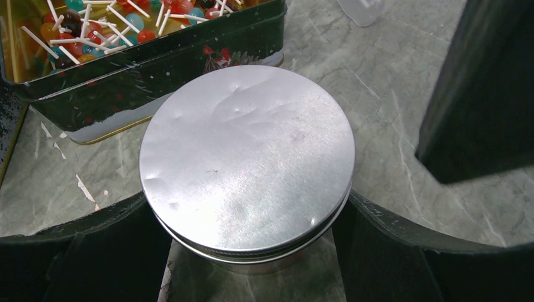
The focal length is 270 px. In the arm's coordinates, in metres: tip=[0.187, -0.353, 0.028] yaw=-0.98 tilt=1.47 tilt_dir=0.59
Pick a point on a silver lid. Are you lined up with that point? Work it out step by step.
Silver lid: at (245, 157)
Where the gripper would land, going straight down: (255, 184)
Offset right in the picture ≈ -0.003 m
Offset up in the picture ≈ -0.015 m (measured parallel to the ground, though from here the point appears above the landing spot)
Picture right, in the arm's axes = (cos(yaw), sin(yaw)) = (cos(-0.98), sin(-0.98)) = (0.557, -0.830)
Picture up, in the arm's axes = (-sin(yaw), cos(yaw)) = (0.830, 0.557)
Move = offset right × picture right + offset up × picture up = -0.003 × (0.557, -0.830) + (-0.015) × (0.830, 0.557) = (-0.014, -0.006) m
New position = tip + move = (0.187, -0.353) + (-0.014, -0.006) = (0.173, -0.359) m
Distance to move = √((-0.014)² + (-0.006)²) = 0.015 m
Lined up (within 0.02 m)? 0.015 < 0.02, so yes
